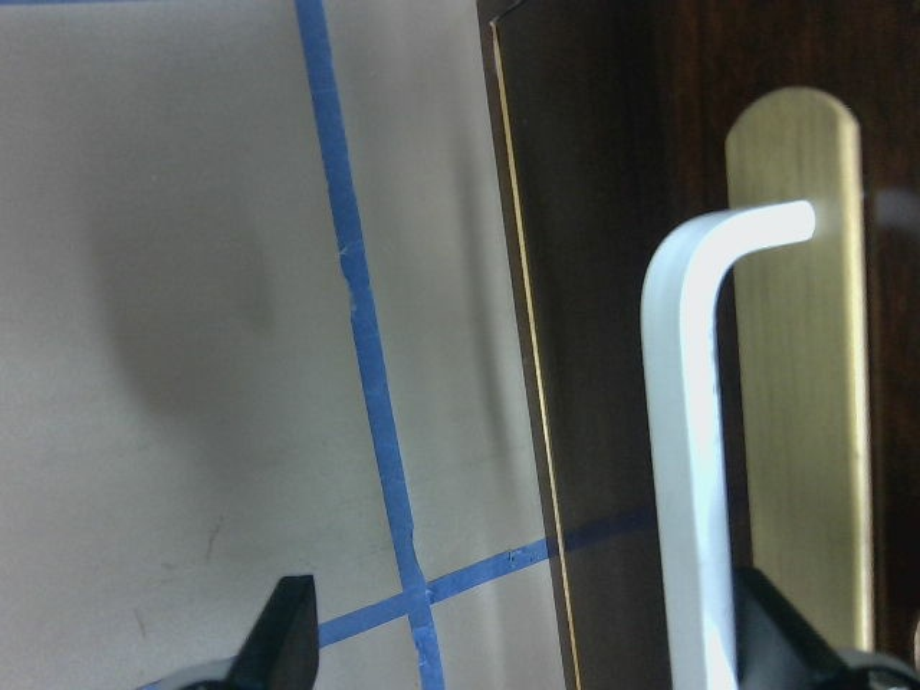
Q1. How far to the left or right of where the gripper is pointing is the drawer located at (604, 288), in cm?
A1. Right: 3.2 centimetres.

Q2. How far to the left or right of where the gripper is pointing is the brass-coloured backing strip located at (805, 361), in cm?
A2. Right: 5.6 centimetres.

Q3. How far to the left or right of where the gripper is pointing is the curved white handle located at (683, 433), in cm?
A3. Right: 3.0 centimetres.

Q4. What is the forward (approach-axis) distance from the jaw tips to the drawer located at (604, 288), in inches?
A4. 2.5 inches.

